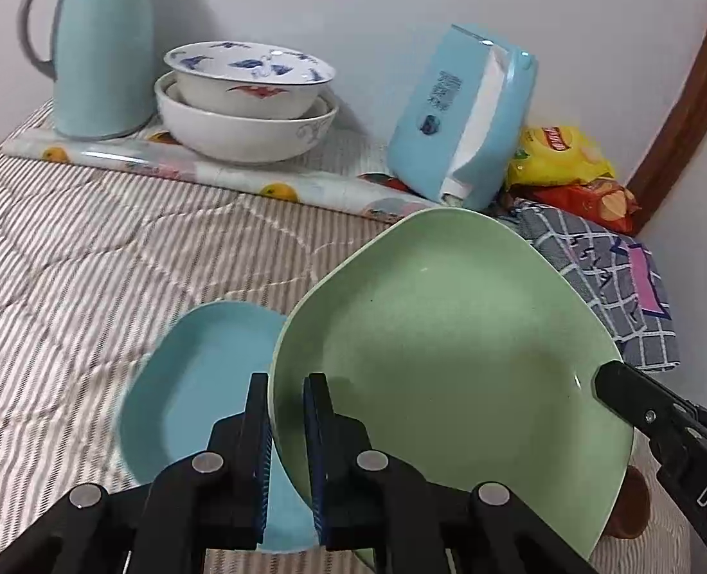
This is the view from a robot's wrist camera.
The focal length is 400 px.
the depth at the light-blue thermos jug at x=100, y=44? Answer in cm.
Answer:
Approximately 28 cm.
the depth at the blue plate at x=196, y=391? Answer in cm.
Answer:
Approximately 22 cm.
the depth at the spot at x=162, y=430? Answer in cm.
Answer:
Approximately 20 cm.
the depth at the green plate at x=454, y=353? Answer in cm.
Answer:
Approximately 16 cm.
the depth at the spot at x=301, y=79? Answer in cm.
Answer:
Approximately 41 cm.
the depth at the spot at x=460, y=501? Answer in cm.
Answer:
Approximately 7 cm.
